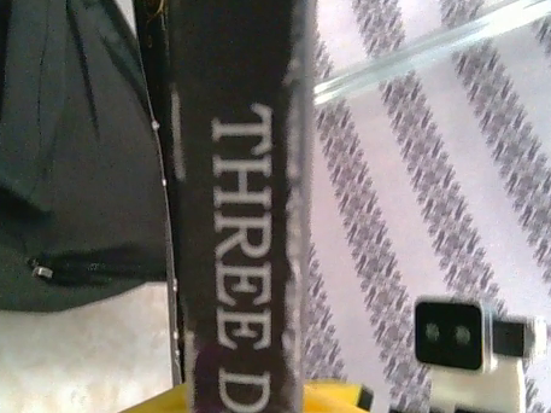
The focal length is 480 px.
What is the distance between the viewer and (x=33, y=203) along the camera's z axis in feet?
0.749

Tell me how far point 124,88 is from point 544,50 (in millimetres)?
752

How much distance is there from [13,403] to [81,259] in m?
0.137

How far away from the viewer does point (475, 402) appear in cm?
26.8

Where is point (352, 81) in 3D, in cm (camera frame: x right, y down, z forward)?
(14.7, -23.8, 93.5)

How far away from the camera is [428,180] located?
84.1cm

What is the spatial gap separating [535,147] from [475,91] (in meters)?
0.143

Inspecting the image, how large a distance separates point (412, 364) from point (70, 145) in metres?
0.655

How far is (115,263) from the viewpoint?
273mm

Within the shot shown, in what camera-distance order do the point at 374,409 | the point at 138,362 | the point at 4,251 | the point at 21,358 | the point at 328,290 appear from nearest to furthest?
the point at 4,251, the point at 21,358, the point at 138,362, the point at 374,409, the point at 328,290

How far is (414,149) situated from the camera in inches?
34.11

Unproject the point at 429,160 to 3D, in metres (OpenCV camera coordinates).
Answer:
(0.268, -0.080, 0.850)

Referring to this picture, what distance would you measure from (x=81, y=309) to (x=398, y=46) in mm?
740

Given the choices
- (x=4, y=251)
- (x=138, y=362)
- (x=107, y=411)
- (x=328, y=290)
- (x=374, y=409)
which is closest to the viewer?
(x=4, y=251)

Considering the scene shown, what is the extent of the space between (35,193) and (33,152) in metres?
0.020

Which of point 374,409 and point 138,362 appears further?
point 374,409

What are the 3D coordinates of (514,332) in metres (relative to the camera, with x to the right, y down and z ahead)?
(0.132, 0.070, 0.267)

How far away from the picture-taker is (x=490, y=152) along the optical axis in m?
0.818

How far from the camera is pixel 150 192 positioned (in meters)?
0.358

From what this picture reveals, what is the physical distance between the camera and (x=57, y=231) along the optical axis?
9.48 inches

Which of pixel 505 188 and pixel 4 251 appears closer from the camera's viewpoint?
pixel 4 251

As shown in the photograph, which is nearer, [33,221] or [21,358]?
[33,221]

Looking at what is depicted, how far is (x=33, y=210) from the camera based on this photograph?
9.14 inches
